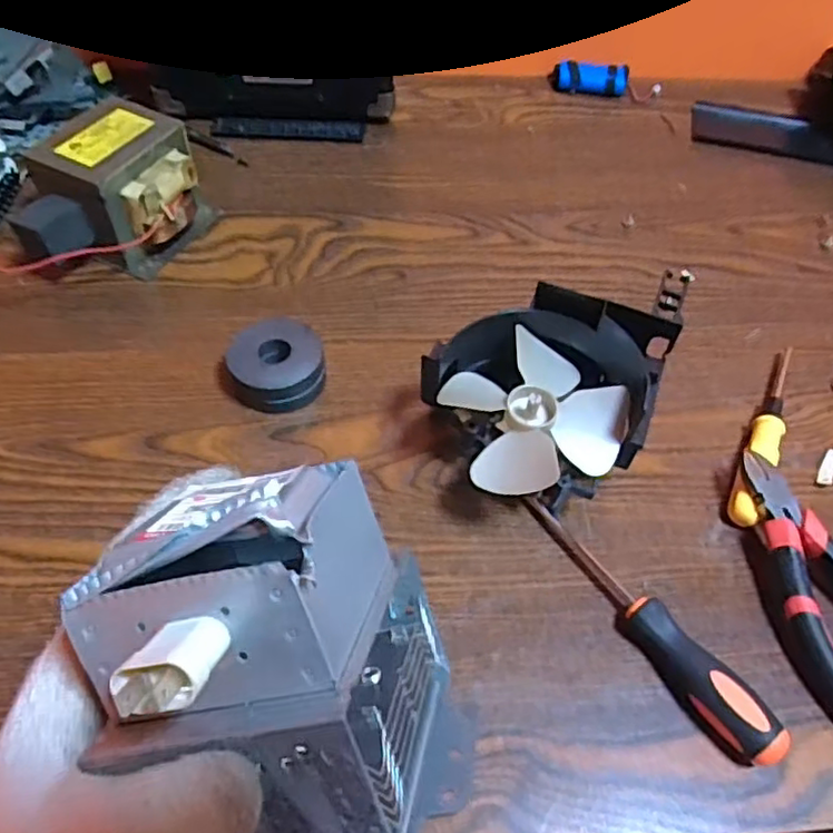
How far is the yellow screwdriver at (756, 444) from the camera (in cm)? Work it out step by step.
Opposite edges: (791, 350), (733, 525)
True size across the view ≈ 12.5 cm
Apparent size = √((791 − 733)² + (525 − 350)²) = 184 px
Focal length ≈ 710 px
Distance from the camera = focal length × true size ÷ apparent size = 710 × 12.5 ÷ 184 = 48.2 cm
